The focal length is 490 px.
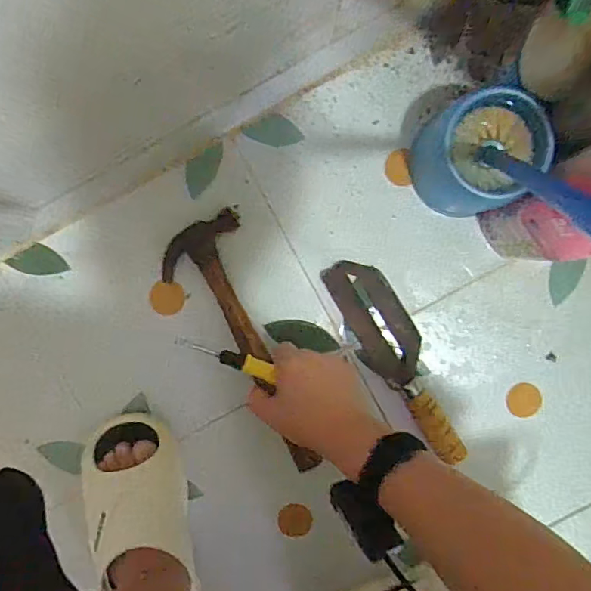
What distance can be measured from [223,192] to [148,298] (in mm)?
145

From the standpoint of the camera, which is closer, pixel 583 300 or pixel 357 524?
pixel 357 524

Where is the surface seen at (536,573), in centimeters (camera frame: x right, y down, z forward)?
(17.0, 19.6, 34.6)

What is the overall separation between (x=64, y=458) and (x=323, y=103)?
19.17 inches

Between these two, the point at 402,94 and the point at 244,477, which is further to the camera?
the point at 244,477

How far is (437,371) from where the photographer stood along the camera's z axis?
561 millimetres

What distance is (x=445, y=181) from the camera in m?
0.515

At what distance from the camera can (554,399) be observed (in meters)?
0.568

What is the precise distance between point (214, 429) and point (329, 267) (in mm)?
234

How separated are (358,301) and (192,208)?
212 millimetres

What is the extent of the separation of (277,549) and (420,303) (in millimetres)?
336

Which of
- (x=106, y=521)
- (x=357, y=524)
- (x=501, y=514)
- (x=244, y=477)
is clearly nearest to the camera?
(x=501, y=514)

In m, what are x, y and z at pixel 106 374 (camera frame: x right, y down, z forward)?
(-0.214, 0.090, 0.558)

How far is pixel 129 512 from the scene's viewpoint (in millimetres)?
533

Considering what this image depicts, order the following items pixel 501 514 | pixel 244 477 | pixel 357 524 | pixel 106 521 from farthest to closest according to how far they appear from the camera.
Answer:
pixel 244 477
pixel 106 521
pixel 357 524
pixel 501 514

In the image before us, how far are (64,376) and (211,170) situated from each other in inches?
11.28

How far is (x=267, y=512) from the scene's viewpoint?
587 mm

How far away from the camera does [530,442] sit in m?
0.567

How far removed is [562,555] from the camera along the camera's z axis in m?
0.329

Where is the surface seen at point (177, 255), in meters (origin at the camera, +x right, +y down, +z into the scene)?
(-0.130, -0.044, 0.541)

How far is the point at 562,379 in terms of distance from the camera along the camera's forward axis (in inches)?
22.20

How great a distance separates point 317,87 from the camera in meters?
0.528
